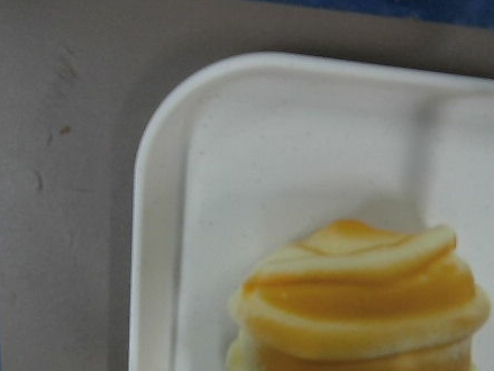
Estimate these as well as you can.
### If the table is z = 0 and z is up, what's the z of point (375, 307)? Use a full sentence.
Point (375, 307) is 0.033 m above the table.

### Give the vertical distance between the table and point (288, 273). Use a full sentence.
Relative to the table, the height of point (288, 273) is 0.026 m.

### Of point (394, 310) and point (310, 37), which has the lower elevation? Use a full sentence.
The one that's lower is point (310, 37).

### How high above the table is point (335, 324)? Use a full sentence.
Relative to the table, the height of point (335, 324) is 0.035 m.

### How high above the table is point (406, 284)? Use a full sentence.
Point (406, 284) is 0.029 m above the table.

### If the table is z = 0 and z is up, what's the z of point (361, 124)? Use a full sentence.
Measured up from the table, point (361, 124) is at 0.000 m.

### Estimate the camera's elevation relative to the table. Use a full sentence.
The lens's height over the table is 0.144 m.

